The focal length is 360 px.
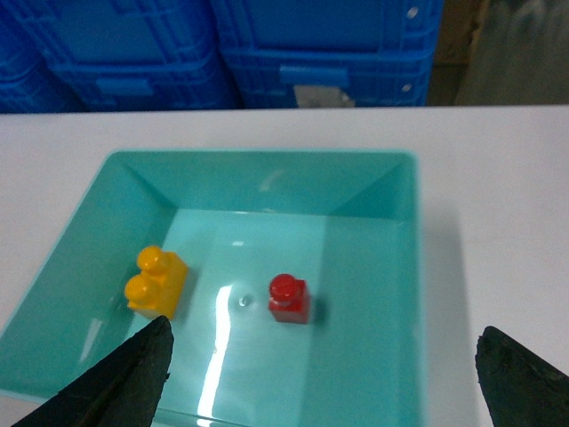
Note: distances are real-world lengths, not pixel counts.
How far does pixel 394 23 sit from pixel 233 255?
366 millimetres

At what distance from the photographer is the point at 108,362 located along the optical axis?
78mm

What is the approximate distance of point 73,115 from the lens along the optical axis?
549 mm

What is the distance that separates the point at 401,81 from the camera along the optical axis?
53.1 centimetres

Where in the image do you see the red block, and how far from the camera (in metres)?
(290, 301), 0.309 metres

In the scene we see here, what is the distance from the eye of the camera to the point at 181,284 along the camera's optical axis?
379 millimetres

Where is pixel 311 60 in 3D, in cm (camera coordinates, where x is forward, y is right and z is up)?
(54.2, 3.2, 24.5)

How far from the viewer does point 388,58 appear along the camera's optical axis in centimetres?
50.4

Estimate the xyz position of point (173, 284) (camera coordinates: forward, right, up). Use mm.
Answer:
(364, -119, -64)

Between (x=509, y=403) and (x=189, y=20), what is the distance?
22.83 inches

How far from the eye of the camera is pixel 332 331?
1.090 ft

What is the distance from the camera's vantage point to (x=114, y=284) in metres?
0.384

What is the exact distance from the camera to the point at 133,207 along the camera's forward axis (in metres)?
0.404

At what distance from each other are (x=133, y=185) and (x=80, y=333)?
161 mm

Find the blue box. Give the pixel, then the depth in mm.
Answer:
(373, 267), 355 mm

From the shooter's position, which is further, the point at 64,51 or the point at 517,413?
the point at 64,51

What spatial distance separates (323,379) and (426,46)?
44.6 cm

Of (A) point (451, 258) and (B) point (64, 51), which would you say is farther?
(B) point (64, 51)

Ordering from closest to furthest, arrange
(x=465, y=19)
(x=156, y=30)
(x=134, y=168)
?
(x=134, y=168)
(x=156, y=30)
(x=465, y=19)
